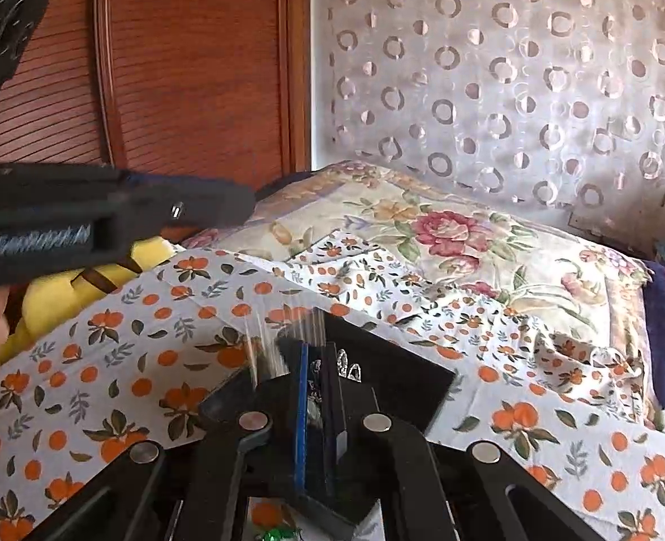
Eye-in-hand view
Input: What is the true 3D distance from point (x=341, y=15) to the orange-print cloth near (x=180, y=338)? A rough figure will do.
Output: ~86 in
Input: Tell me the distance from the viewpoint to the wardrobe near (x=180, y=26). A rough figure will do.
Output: ~29 in
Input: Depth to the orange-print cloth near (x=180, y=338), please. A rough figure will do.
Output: ~13 in
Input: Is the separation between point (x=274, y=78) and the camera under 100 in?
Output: yes
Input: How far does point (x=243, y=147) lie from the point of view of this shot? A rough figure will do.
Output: ~44 in
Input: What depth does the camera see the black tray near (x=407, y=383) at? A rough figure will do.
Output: ~10 in
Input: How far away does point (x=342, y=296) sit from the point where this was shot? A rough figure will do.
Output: ~27 in
